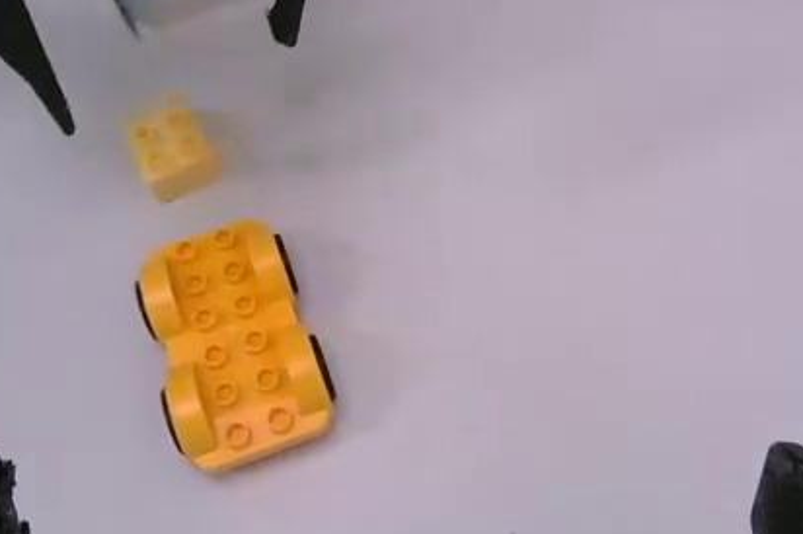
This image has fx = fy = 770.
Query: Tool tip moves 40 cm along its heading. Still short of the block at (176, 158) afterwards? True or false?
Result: false
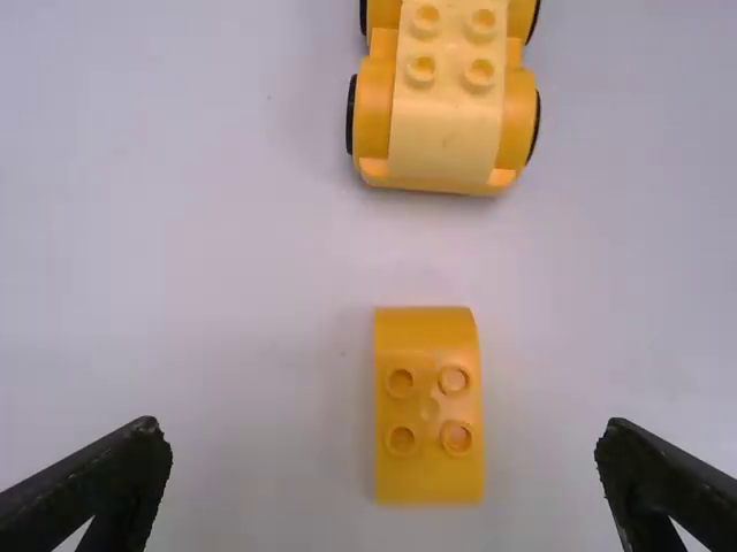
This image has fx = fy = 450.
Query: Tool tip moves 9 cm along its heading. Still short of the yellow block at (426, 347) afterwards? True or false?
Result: false
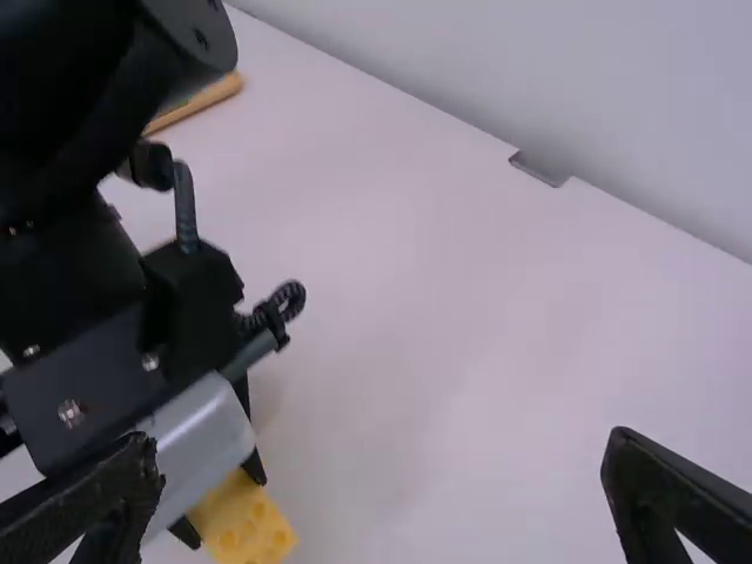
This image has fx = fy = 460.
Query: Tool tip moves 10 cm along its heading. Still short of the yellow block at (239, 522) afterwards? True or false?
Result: false
